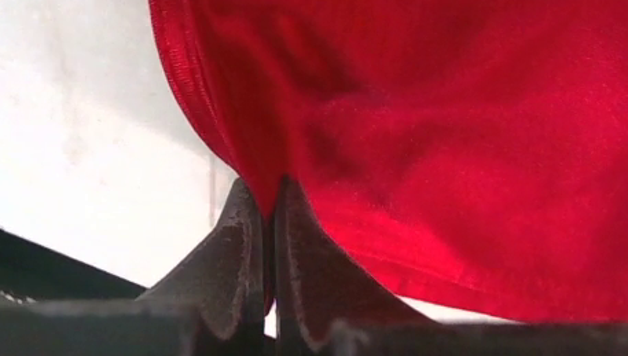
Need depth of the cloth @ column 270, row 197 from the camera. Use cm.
13 cm
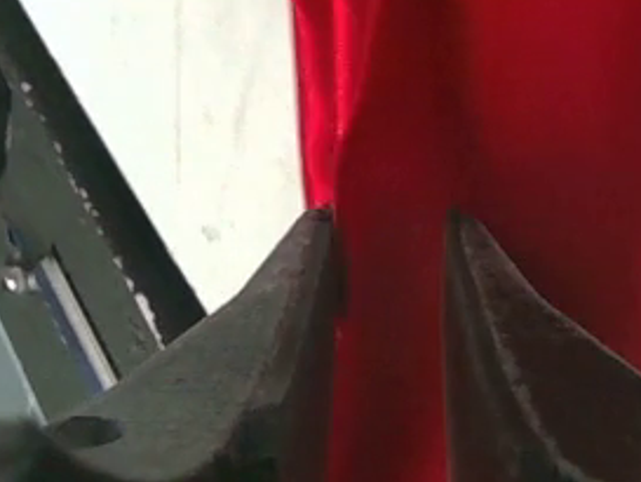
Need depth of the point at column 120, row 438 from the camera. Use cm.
7 cm
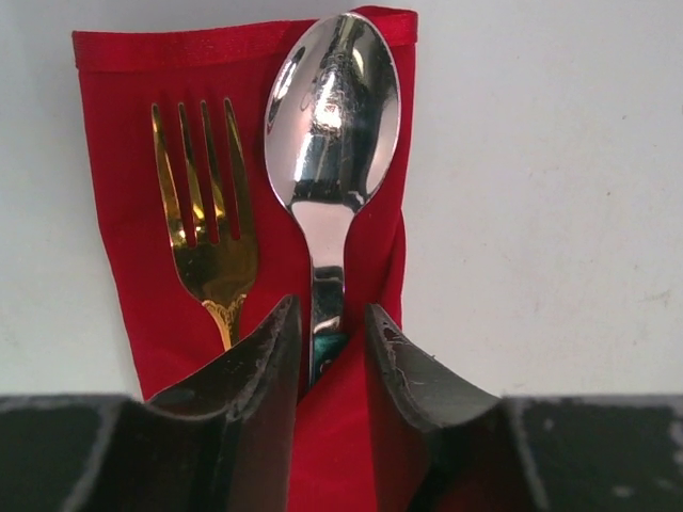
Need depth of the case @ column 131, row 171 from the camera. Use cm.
14 cm
